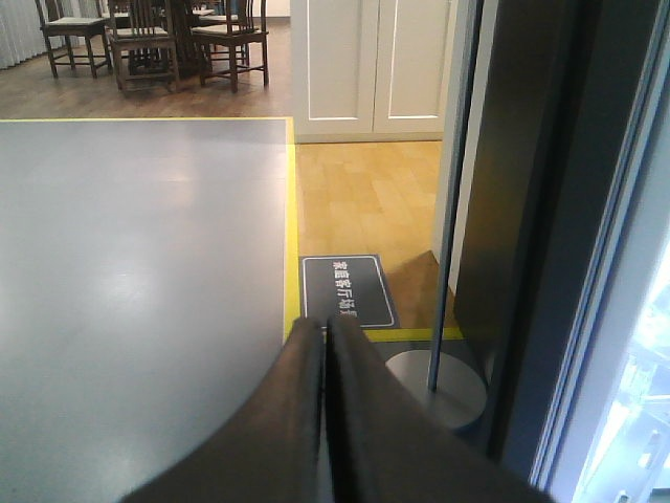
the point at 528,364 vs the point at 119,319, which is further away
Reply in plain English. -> Probably the point at 119,319.
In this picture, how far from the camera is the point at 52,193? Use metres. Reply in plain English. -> Maybe 2.5 m.
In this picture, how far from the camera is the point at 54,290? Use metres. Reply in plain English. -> Looks like 1.8 m.
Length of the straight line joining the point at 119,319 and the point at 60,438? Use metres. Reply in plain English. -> Around 0.4 m.
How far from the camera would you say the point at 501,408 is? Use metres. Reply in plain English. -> Somewhere near 0.5 m.
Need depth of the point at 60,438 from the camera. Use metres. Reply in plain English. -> Roughly 1.2 m from the viewpoint.
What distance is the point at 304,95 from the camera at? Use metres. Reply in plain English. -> About 3.0 m from the camera.
